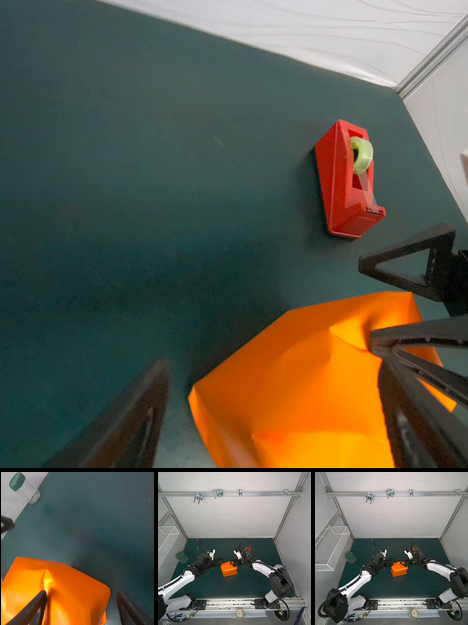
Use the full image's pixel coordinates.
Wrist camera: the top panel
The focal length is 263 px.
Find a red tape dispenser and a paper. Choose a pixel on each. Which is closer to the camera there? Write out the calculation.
Red tape dispenser: at (346, 182), depth ≈ 35.8 cm
Paper: at (299, 385), depth ≈ 14.0 cm
Depths: 14.0 < 35.8
Answer: paper
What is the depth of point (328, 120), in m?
0.49
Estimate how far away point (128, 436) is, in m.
0.07
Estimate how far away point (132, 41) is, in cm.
34.9
